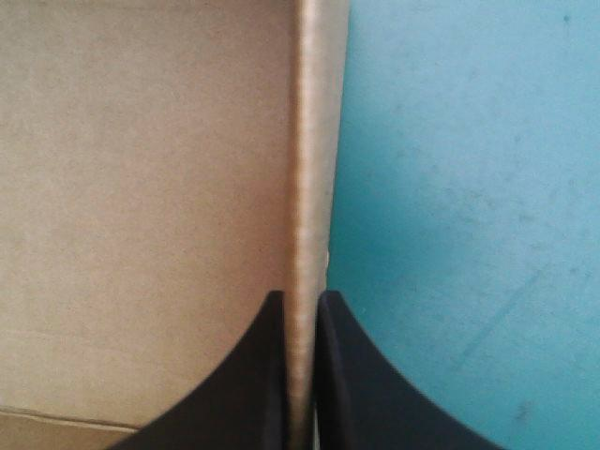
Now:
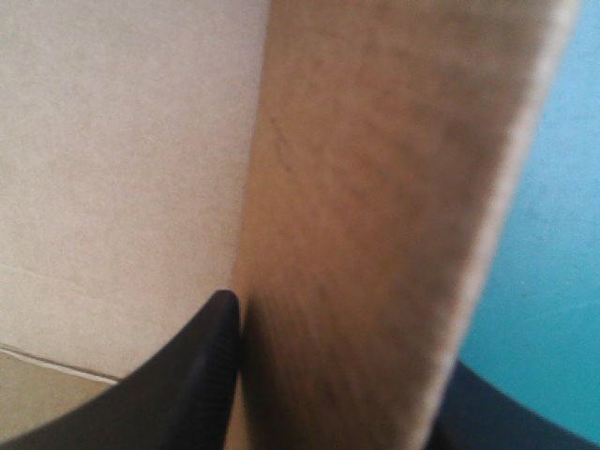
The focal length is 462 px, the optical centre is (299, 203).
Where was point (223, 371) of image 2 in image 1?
on the gripper
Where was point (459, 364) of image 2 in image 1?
on the gripper
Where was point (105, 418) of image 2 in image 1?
on the gripper
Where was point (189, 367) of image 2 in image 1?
on the gripper
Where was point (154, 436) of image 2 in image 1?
on the gripper
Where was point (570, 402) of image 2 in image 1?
out of view
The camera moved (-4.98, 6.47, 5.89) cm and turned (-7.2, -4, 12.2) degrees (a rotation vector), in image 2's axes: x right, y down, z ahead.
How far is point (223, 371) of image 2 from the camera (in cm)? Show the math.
In image 1: it moves with the camera, so can't triangulate
Estimated depth ≈ 9.9 cm
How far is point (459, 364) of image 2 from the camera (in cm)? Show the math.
In image 1: it moves with the camera, so can't triangulate
Estimated depth ≈ 8.6 cm
